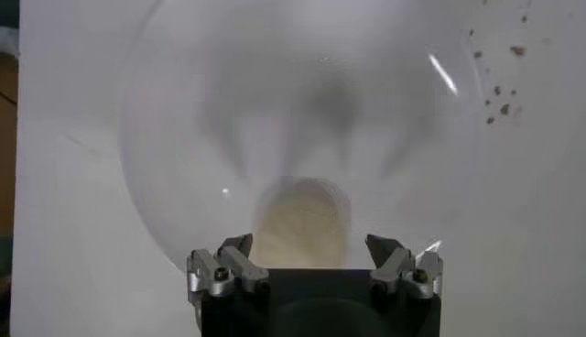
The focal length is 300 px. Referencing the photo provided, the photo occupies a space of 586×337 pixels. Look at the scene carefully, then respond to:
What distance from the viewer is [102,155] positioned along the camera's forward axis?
10.61 inches

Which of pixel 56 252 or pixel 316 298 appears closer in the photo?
pixel 316 298

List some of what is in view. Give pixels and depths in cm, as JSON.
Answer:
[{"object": "tabletop", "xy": [499, 87], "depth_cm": 29.2}, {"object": "baozi", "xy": [300, 223], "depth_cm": 28.8}]

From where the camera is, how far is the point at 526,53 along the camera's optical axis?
0.290 m

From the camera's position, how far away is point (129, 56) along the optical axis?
262 millimetres

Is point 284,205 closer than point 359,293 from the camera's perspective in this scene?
No

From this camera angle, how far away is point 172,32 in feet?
0.816

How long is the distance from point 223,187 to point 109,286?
0.477 ft

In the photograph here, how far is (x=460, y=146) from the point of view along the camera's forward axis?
29.2 cm

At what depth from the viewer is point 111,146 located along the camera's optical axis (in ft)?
0.883

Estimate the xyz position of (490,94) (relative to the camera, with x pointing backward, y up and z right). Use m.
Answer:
(-0.292, 0.074, 0.191)

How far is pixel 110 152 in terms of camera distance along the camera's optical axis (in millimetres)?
270

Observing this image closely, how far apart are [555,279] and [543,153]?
0.464 ft

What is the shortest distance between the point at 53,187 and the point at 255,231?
18.7 cm

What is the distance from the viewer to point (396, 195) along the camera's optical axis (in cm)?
29.5

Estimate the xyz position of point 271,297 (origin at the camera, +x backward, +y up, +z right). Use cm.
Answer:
(-14.6, -6.2, -1.2)

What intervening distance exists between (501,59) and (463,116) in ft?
0.223

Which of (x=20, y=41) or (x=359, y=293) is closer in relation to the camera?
(x=359, y=293)
